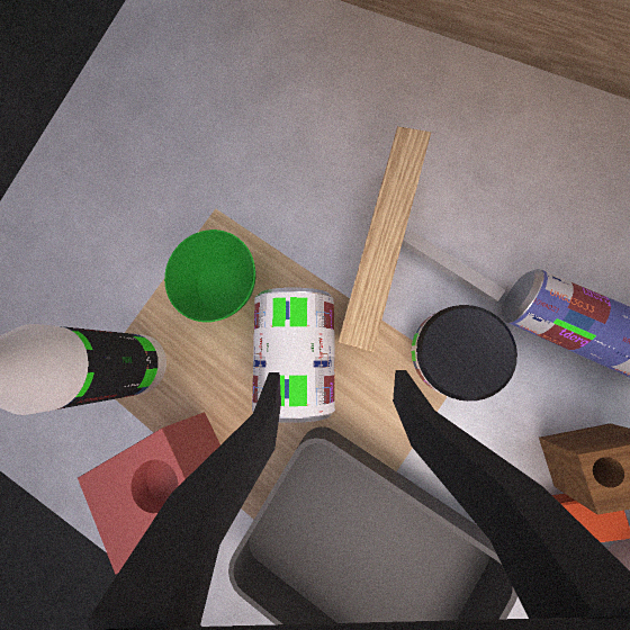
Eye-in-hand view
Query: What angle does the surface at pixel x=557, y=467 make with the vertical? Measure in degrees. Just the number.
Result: 0
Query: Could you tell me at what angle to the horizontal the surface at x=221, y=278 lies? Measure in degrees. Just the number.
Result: 0
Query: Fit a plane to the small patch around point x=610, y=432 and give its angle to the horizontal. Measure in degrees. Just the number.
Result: 90
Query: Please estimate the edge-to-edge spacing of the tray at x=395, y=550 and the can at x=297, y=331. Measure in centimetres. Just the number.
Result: 1.7
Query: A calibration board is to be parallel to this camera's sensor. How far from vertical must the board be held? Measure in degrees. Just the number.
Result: 80
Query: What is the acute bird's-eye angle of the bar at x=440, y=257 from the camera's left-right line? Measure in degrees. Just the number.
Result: 37
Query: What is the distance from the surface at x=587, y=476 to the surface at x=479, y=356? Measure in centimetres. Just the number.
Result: 11.3
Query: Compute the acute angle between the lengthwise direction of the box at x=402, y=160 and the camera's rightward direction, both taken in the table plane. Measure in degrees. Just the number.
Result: 74
